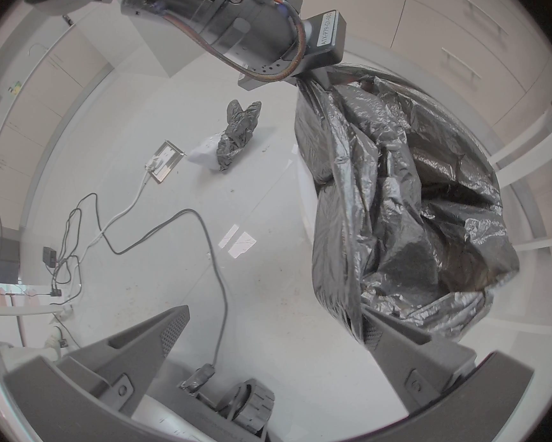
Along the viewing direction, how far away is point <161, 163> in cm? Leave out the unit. 42.5
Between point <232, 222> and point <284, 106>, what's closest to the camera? point <232, 222>
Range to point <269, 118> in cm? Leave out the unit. 42.4
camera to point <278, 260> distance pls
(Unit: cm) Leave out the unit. 34.2
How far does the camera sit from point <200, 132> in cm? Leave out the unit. 43.6
